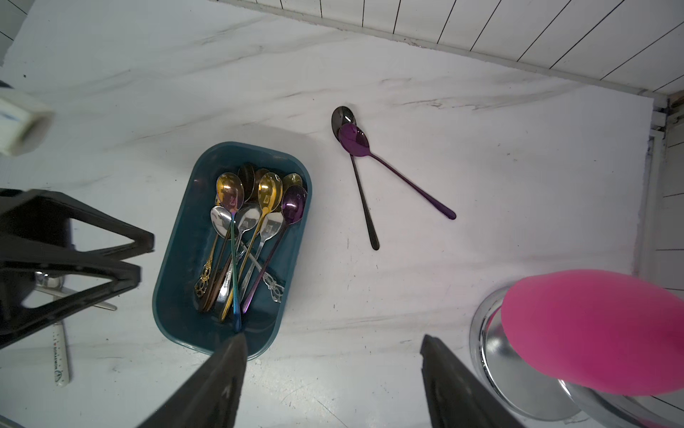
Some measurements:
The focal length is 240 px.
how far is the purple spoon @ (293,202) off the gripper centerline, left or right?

Something like 5.7 centimetres to the left.

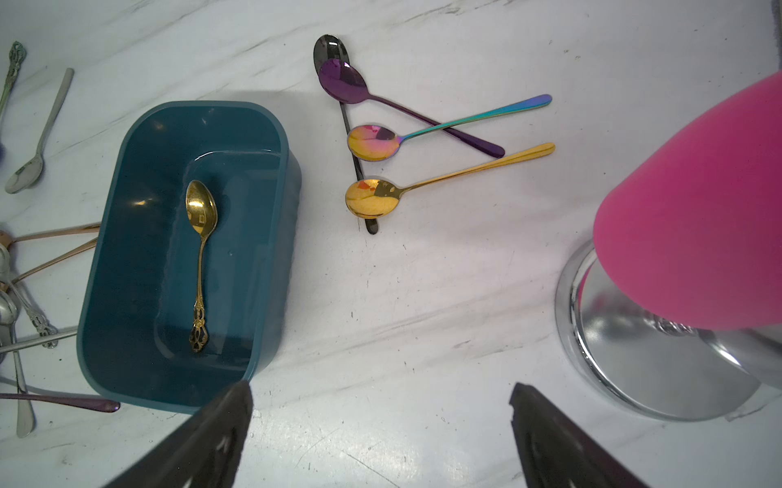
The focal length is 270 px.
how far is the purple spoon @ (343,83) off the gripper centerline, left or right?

Something like 4.1 centimetres to the left.

